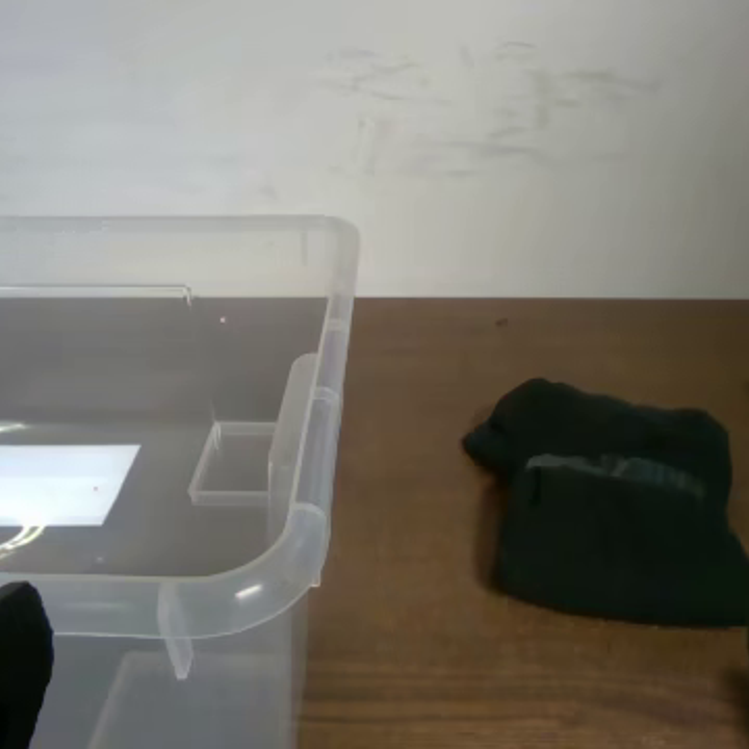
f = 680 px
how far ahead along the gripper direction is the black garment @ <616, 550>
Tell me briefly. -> Close to 17 centimeters.
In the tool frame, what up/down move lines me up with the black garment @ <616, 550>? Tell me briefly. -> Move the gripper 13 centimeters down.
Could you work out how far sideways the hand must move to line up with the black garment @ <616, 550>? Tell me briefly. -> 11 centimeters right, more or less.
